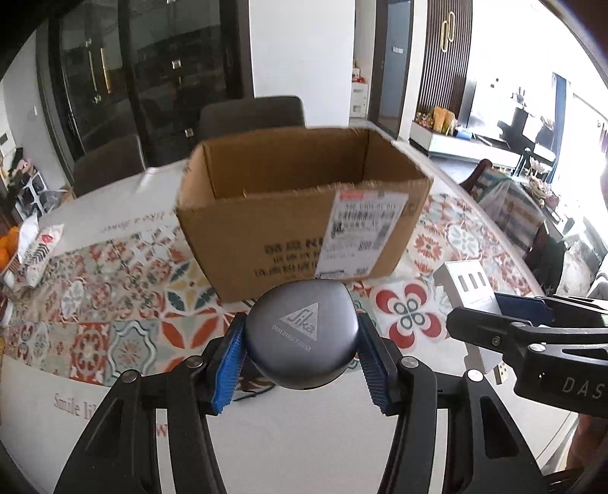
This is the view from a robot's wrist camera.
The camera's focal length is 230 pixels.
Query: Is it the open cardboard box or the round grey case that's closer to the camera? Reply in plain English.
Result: Out of the open cardboard box and the round grey case, closest to the camera is the round grey case.
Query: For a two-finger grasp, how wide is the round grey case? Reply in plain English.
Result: The width of the round grey case is 5.2 centimeters.
